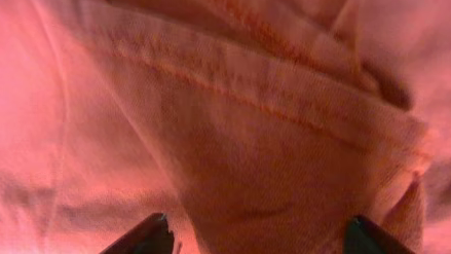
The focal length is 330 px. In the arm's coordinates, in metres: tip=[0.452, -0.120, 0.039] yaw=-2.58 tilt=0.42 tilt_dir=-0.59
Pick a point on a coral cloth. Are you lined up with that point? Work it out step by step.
Coral cloth: pixel (229, 77)
Going straight down, the gripper lands at: (270, 201)
Error right in the picture: about -0.015 m
Error up in the picture: about 0.045 m
Picture right, in the arm's axes = (cos(yaw), sin(yaw)) = (cos(-2.58), sin(-2.58)) = (-0.846, -0.533)
Picture up, in the arm's axes = (-sin(yaw), cos(yaw)) = (0.533, -0.846)
Move = error right * picture right + error up * picture up = -0.015 * (-0.846, -0.533) + 0.045 * (0.533, -0.846) = (0.037, -0.030) m
New position = tip + move = (0.452, -0.120) + (0.037, -0.030) = (0.489, -0.150) m
Distance to move = sqrt(0.037^2 + (-0.030)^2) = 0.048 m
Lined up (within 0.02 m)? 0.048 >= 0.02, so no
